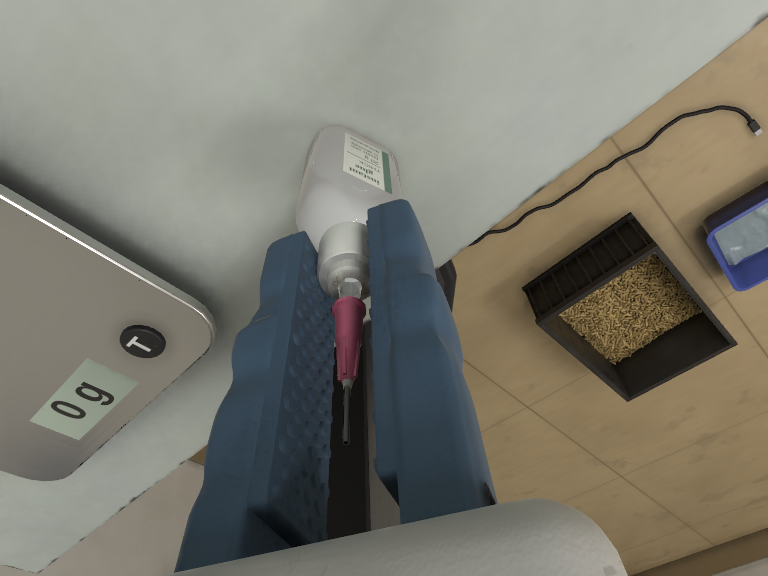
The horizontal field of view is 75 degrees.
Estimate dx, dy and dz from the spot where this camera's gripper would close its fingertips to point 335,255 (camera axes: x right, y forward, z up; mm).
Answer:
(-10, -13, -5)

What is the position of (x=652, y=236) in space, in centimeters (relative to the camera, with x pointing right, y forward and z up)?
(60.8, 113.6, 11.7)

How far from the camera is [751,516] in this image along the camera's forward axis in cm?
206.2

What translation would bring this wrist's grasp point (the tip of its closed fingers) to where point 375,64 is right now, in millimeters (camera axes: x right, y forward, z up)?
(-1, 26, 60)

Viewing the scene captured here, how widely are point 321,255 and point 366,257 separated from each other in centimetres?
1.2

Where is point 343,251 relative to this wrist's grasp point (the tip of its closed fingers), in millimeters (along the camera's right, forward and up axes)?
(-8, -14, -4)

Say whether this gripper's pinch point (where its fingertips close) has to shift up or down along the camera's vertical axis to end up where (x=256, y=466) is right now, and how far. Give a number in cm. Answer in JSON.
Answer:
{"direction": "down", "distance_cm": 4.1}

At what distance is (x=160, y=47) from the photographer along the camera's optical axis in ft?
0.512

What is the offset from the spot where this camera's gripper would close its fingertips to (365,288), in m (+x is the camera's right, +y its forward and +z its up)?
(-0.003, -0.012, -0.013)

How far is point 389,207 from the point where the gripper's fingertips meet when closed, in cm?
1.4

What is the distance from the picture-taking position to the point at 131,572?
45.86 inches

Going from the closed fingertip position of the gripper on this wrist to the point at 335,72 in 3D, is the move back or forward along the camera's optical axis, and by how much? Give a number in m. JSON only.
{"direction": "forward", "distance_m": 0.027}

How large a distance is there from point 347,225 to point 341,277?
0.016m

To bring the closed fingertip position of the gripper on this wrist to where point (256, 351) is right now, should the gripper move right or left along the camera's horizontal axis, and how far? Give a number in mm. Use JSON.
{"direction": "left", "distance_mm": 24}

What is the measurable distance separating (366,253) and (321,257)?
0.012 m

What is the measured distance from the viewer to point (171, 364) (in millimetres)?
221

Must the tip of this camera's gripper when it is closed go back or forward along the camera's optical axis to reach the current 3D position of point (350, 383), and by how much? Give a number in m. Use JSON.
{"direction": "back", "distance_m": 0.036}

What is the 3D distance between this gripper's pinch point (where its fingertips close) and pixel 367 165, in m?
0.032

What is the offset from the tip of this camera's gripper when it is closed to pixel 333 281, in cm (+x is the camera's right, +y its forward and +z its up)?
(-1.1, -1.3, -1.1)

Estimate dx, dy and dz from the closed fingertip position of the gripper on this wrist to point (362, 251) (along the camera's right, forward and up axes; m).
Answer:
(-0.004, -0.013, -0.004)
